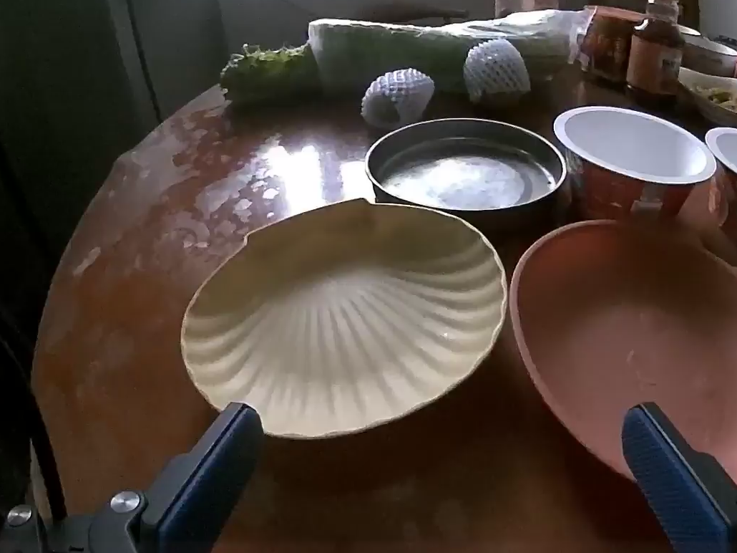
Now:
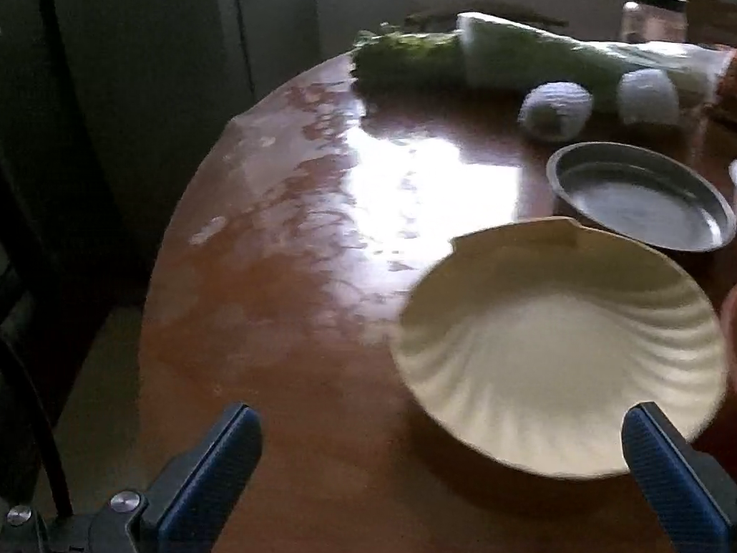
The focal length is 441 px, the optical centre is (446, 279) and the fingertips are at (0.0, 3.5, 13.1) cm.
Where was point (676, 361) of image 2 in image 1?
[459, 321]
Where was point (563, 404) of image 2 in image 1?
[343, 373]
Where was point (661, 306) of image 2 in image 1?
[454, 270]
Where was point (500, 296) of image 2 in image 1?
[298, 281]
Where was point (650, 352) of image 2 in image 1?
[435, 315]
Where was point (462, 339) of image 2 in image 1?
[256, 325]
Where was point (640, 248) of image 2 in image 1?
[438, 216]
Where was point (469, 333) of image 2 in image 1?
[264, 319]
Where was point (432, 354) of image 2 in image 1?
[221, 341]
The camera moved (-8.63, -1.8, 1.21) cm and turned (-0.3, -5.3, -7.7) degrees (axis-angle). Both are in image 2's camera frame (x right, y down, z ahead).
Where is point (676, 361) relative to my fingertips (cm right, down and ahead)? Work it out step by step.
Match in image 1: (459, 321)
Lens distortion: too large to triangulate
Depth: about 18.7 cm
Right of the camera: about 11.0 cm
Down from the camera: about 3.9 cm
Offset = (right, down, depth) - fingertips = (11.0, 3.9, 18.7) - (0.0, 3.5, 13.1) = (11.0, 0.4, 5.6) cm
Would closing now pinch that exact spot? no
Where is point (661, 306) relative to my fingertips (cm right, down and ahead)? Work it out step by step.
Match in image 1: (454, 270)
Lens distortion: too large to triangulate
Depth: about 21.2 cm
Right of the camera: about 11.3 cm
Down from the camera: about 1.5 cm
Offset = (right, down, depth) - fingertips = (11.3, 1.5, 21.2) - (0.0, 3.5, 13.1) = (11.3, -2.0, 8.1) cm
Would closing now pinch that exact spot? no
